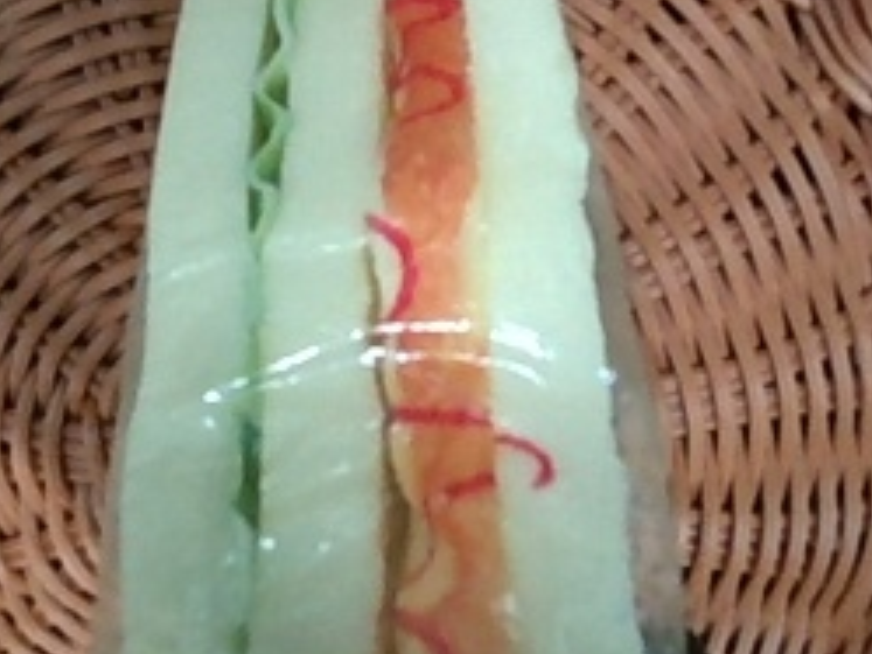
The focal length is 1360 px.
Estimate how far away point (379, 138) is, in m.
0.156
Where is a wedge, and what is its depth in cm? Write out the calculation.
Location: (372, 505)
Endpoints: (124, 438), (656, 438)
Apparent size = 656 - 124 = 532 px
Real size ≈ 5.6 cm
Distance = focal length · real size / apparent size = 1360 · 5.6 / 532 = 14.3 cm
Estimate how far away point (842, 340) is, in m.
0.211
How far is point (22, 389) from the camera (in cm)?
21.7
